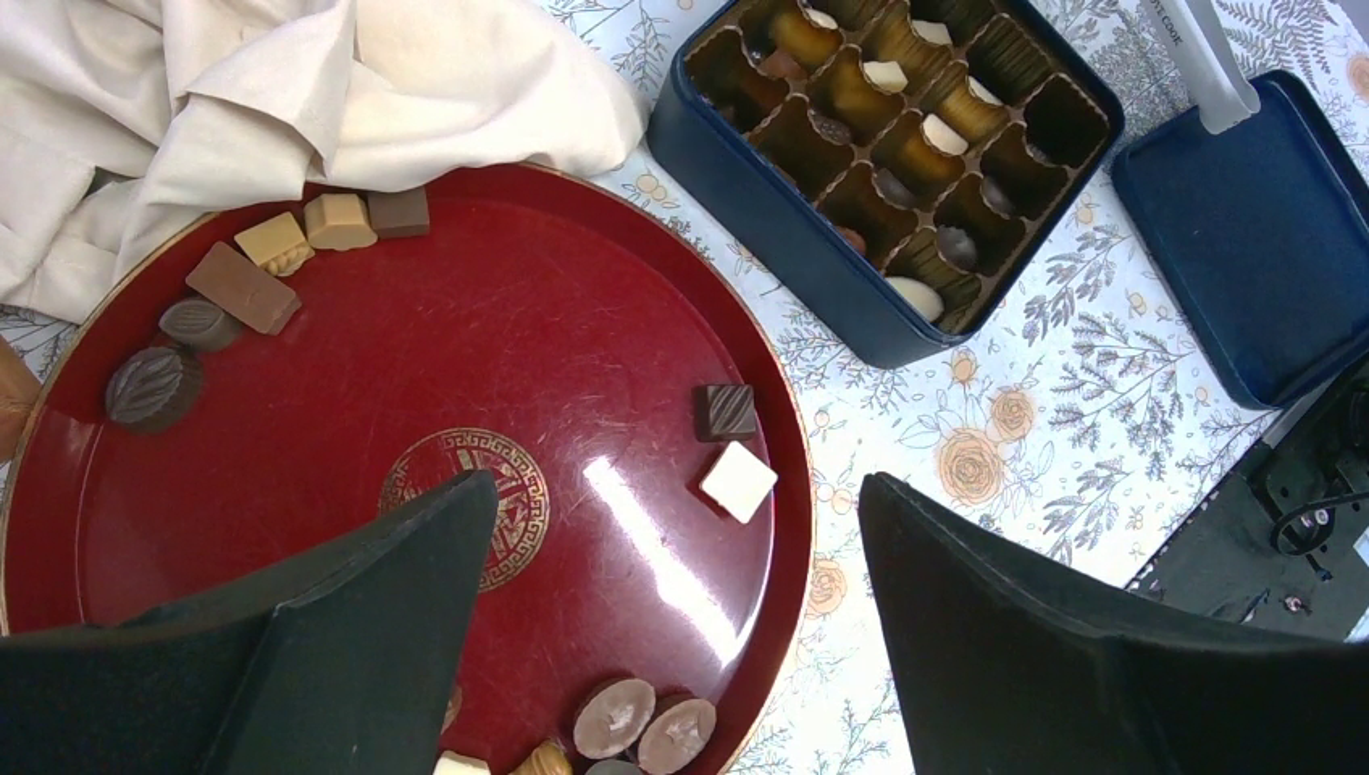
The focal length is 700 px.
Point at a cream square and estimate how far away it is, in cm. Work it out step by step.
Pixel: (738, 480)
Endpoints: (714, 463), (762, 498)
Size in the image = sqrt((762 - 714)^2 + (498 - 463)^2) = 59 px
Real size ≈ 2.7 cm
Distance = focal length * real size / size in the image = 700 * 2.7 / 59 = 32.0 cm
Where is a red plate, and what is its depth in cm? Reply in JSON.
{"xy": [501, 346], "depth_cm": 30.8}
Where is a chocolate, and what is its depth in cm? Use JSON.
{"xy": [159, 378], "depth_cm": 25.9}
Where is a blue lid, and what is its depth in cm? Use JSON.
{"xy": [1242, 197], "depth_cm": 44.7}
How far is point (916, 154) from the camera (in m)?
0.35
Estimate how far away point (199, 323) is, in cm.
26.6
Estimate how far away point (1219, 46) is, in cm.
41.8
